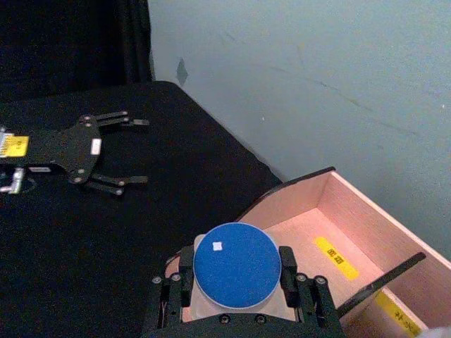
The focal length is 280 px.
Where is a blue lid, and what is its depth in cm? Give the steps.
Position in the image: (236, 264)
Endpoints: (194, 265), (280, 265)
Span in pixels = 280 - 194 = 86 px
Real span ≈ 4.6 cm
Depth = focal length * real span / span in pixels = 280 * 4.6 / 86 = 15.0 cm
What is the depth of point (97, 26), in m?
0.754
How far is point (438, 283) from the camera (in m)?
0.214
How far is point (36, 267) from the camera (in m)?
0.328
